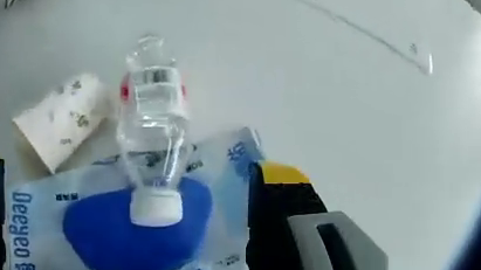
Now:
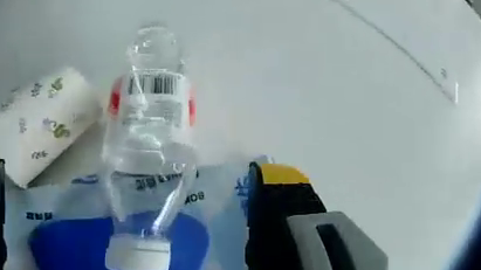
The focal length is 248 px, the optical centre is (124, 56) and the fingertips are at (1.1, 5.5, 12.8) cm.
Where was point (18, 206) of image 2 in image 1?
[47, 190]
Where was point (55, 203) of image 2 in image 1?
[80, 184]
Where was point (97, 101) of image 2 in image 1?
[109, 97]
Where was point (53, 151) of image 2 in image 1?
[76, 139]
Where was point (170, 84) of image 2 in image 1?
[166, 75]
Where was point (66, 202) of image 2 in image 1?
[89, 182]
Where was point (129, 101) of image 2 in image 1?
[135, 89]
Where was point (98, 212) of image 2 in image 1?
[119, 185]
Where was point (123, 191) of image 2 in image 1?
[138, 164]
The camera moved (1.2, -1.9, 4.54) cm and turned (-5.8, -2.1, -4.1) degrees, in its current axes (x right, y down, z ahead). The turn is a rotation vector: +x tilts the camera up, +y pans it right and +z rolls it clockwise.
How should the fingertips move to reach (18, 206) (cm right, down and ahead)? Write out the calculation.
Match in image 1: (47, 190)
Lens distortion: too large to triangulate
Estimated depth ≈ 14.0 cm
Right of the camera ≈ -7.5 cm
Down from the camera ≈ 10.7 cm
Offset = (right, down, depth) − fingertips = (-7.5, 10.7, 14.0) − (1.1, 5.5, 12.8) = (-8.6, 5.2, 1.2) cm
Between the fingers? no
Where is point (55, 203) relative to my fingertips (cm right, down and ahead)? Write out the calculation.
Match in image 1: (80, 184)
Lens distortion: too large to triangulate
Estimated depth ≈ 14.4 cm
Right of the camera ≈ -4.7 cm
Down from the camera ≈ 10.2 cm
Offset = (right, down, depth) − fingertips = (-4.7, 10.2, 14.4) − (1.1, 5.5, 12.8) = (-5.8, 4.7, 1.6) cm
Between the fingers? no
